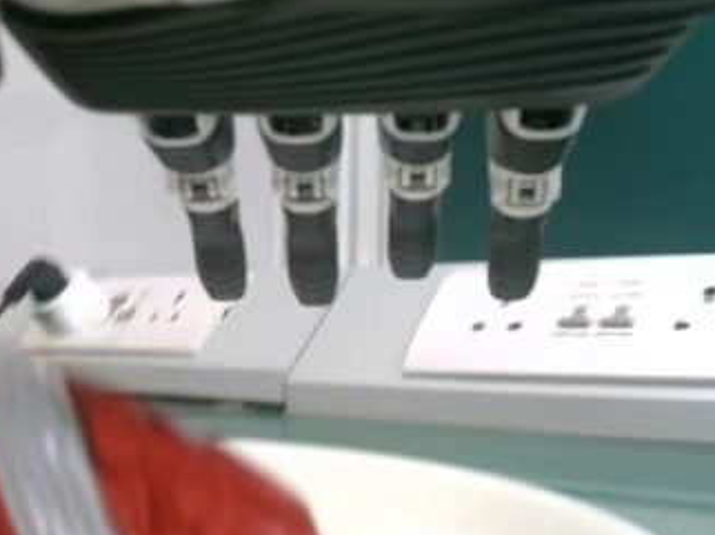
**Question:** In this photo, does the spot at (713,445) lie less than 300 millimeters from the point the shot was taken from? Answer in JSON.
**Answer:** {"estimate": false}

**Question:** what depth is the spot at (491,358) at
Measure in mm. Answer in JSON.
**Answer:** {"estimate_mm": 433}

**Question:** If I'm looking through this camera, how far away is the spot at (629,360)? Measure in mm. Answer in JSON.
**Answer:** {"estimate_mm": 392}

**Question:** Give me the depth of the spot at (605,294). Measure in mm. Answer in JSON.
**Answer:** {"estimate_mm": 436}

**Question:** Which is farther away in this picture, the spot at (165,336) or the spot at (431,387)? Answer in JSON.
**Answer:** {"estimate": "spot at (165,336)"}

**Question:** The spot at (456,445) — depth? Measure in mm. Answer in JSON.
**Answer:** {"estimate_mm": 398}

